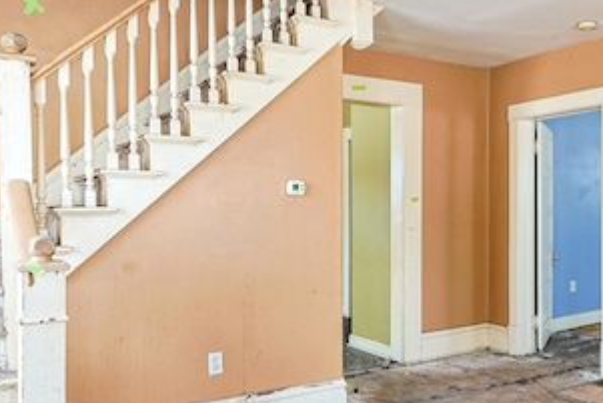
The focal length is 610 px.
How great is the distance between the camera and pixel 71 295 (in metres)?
3.16

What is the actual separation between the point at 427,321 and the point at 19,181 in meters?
3.43

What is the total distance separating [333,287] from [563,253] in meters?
3.29

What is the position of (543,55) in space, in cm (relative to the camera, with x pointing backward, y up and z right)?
(-480, 120, 199)

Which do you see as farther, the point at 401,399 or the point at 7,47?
the point at 401,399

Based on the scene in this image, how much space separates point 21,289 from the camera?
2.35m

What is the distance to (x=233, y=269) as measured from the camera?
3518mm

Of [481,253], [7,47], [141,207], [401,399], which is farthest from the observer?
[481,253]

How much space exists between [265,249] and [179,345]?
70 centimetres

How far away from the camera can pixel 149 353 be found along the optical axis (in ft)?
10.8

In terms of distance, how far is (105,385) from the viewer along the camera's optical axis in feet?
10.5

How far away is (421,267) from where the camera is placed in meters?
5.01

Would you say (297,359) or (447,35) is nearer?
(297,359)

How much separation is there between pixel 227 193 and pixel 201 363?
0.94 meters

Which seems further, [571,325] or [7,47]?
[571,325]

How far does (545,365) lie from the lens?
4.69 metres

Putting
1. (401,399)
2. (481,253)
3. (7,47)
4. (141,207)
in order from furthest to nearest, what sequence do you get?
(481,253)
(401,399)
(141,207)
(7,47)

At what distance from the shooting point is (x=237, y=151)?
11.6ft

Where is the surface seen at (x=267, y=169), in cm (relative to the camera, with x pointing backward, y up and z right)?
(-361, 18, -18)

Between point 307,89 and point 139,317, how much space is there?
1.60 meters

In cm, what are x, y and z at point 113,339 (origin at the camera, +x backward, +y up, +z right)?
(-323, -70, -93)

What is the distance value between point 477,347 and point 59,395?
3813 mm

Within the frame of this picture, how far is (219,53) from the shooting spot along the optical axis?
3.96 m
